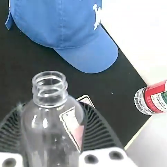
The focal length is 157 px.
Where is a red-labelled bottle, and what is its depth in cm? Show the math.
Pixel: (156, 95)
Endpoints: (154, 84), (160, 112)
Size in the image = √((160 - 154)² + (112 - 84)²) = 29 px
Physical size ≈ 5.5 cm
Distance = focal length × physical size / size in the image = 157 × 5.5 / 29 = 29.8 cm
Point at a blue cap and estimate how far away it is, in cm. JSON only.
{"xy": [59, 27], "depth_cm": 27.4}
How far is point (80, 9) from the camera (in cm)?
26.4
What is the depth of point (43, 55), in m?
0.314
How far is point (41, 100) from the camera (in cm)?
10.4
